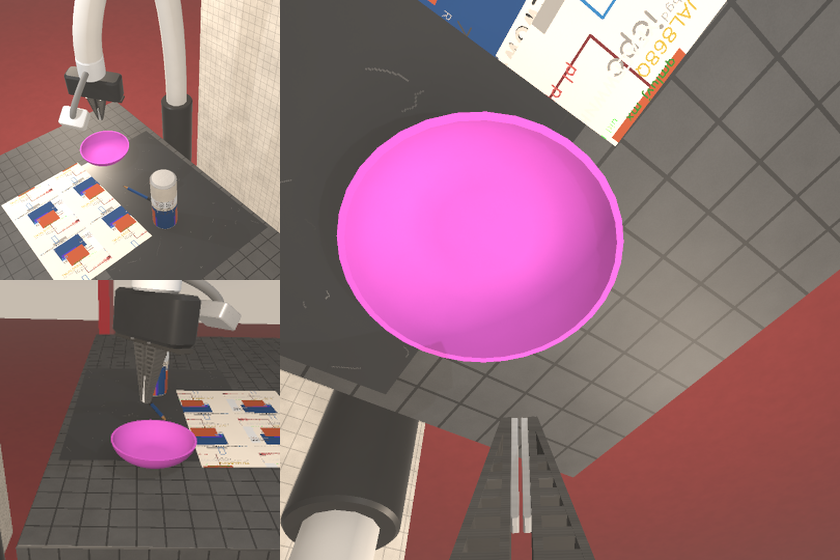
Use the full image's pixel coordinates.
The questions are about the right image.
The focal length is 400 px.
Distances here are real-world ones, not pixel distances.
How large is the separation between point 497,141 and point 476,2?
0.051 metres

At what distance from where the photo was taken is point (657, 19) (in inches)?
6.51

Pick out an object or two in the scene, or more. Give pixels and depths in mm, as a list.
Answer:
- bowl (481, 237): 201 mm

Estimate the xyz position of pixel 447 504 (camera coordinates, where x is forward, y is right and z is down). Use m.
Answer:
(1.788, -0.512, 1.017)

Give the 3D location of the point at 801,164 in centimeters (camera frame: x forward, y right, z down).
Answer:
(21.1, 11.8, -5.7)

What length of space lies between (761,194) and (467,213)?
0.151 m

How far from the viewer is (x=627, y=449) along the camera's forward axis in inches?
68.02

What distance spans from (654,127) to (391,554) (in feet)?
2.004

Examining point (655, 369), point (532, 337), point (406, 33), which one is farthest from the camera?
point (655, 369)

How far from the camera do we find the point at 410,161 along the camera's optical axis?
16.6 cm

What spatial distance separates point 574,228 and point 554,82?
66 mm

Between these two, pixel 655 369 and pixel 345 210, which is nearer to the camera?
pixel 345 210

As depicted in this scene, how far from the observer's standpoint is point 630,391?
289 millimetres

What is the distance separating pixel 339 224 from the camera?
158 mm

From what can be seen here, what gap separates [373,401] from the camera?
0.260 meters

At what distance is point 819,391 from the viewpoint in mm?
1675

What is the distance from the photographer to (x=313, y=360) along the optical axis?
233mm
